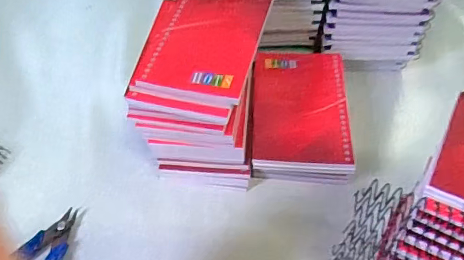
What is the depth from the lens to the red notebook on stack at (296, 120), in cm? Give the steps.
Edges: (302, 54), (302, 171)
Physical span across the view ≈ 10.5 cm
Apparent span = 171 − 54 = 117 px
Focal length ≈ 430 px
Depth = focal length × physical span / apparent span = 430 × 10.5 / 117 = 38.6 cm
